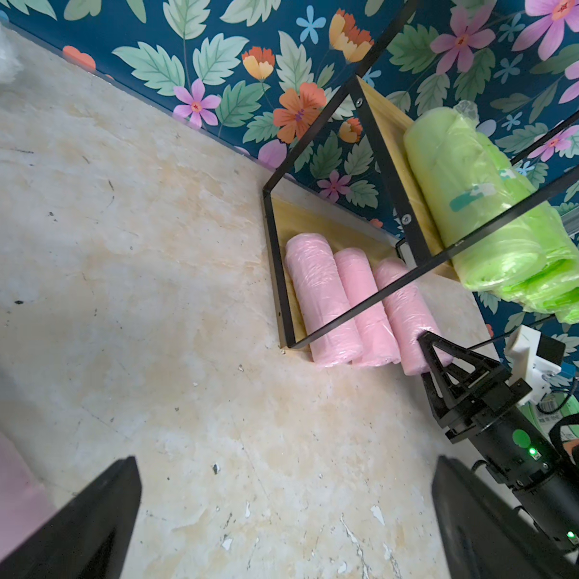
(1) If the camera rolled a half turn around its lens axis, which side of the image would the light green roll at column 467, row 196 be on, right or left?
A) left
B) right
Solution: A
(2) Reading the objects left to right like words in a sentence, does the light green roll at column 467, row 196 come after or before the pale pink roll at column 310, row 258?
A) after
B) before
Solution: A
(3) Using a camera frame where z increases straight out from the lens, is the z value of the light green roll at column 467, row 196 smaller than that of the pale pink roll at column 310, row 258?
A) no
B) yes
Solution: B
